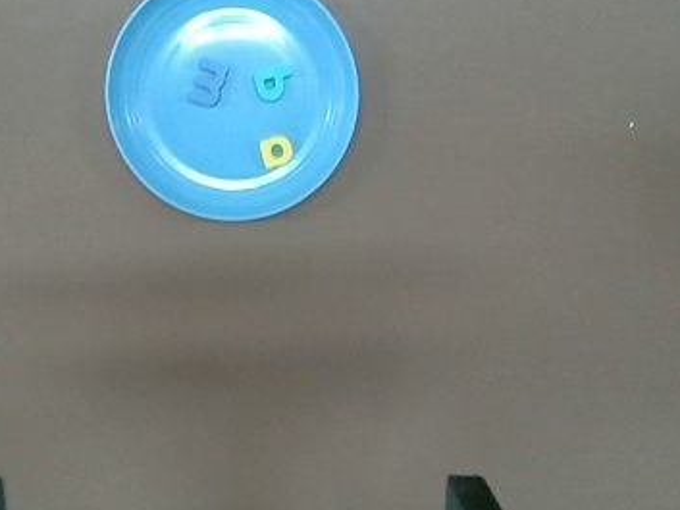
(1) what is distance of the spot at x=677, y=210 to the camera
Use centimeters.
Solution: Maybe 66.6 cm.
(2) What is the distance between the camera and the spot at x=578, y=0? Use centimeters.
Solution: It's 61.3 cm away.
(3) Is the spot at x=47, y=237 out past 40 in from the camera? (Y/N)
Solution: N
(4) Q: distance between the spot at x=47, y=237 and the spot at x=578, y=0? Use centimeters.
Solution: About 47.9 cm.
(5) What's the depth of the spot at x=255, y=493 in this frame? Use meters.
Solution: Around 0.682 m.
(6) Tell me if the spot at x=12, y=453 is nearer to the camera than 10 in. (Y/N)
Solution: N
